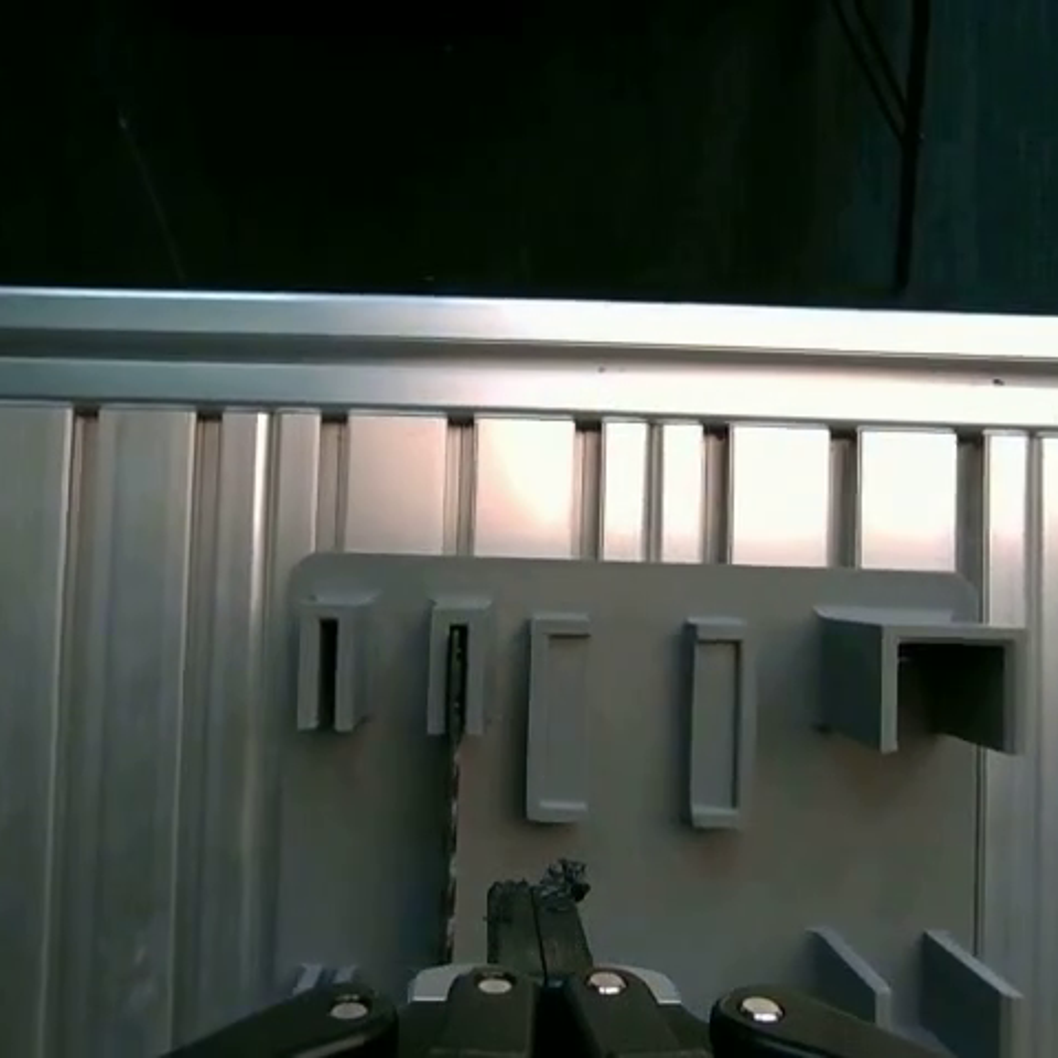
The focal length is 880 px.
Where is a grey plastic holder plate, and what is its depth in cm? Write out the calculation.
Pixel: (726, 737)
Opposite edges: (283, 789), (977, 816)
Apparent size = √((977 - 283)² + (816 - 789)²) = 695 px
Physical size ≈ 21.1 cm
Depth = focal length × physical size / apparent size = 880 × 21.1 / 695 = 26.7 cm
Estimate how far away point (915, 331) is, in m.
0.272
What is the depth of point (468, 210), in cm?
108.6
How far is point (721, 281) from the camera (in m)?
1.078
